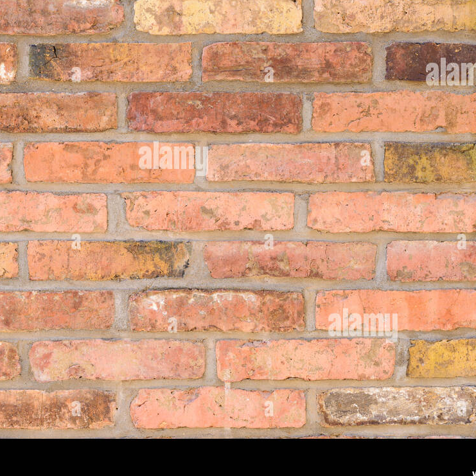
the orange brick at pixel 115,360 longest dimension	21 cm
the weathered brick at pixel 306,360 maximum length	22 cm
